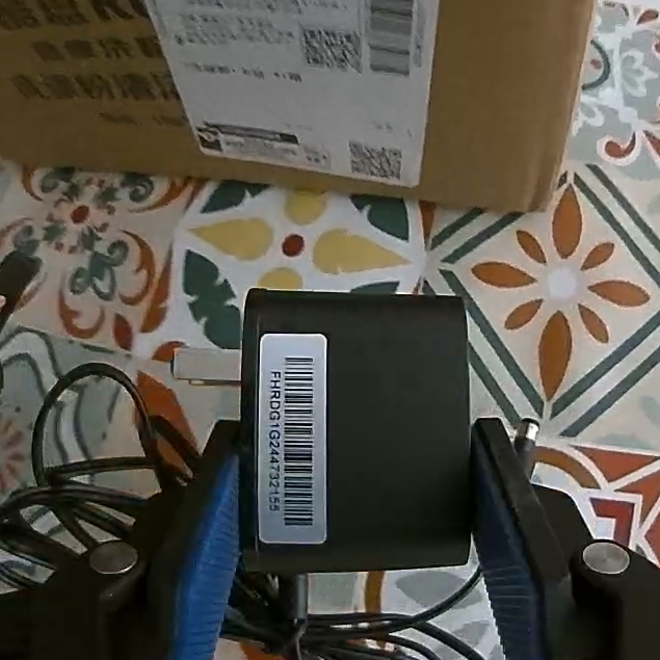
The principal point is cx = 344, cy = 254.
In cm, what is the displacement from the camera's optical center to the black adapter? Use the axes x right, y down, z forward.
(0.0, 2.0, 11.3)
